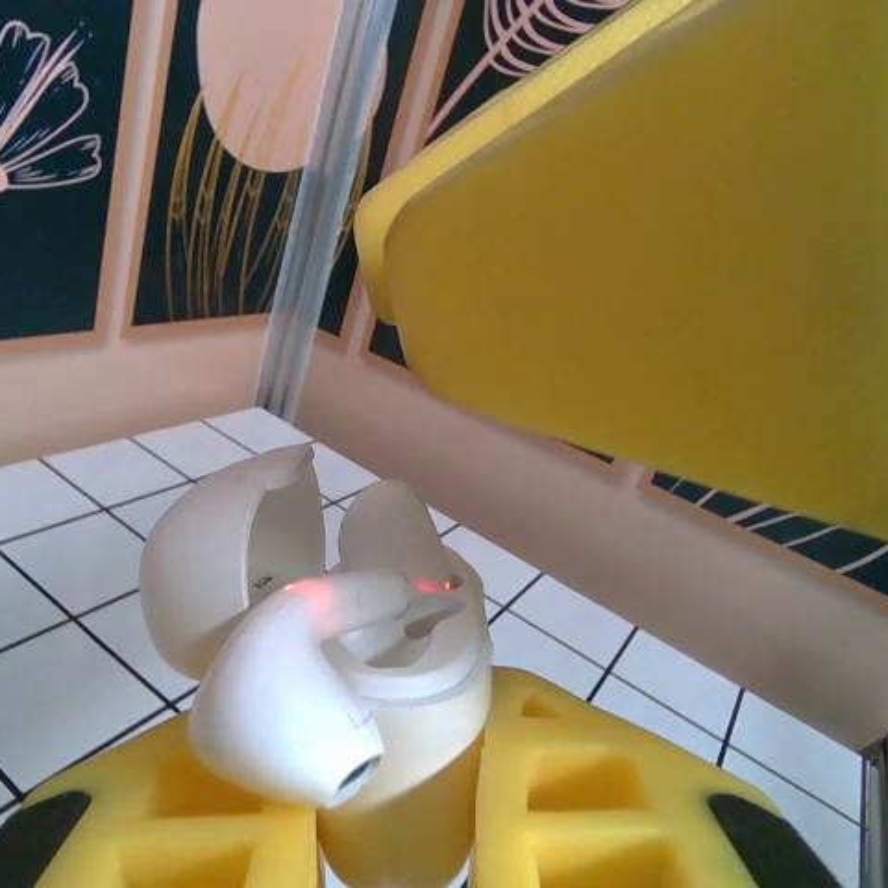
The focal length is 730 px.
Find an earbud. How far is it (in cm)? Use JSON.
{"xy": [280, 729], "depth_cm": 5.8}
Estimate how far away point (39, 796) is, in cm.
6.2
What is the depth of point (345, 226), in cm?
84.4
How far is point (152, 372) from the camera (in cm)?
76.1
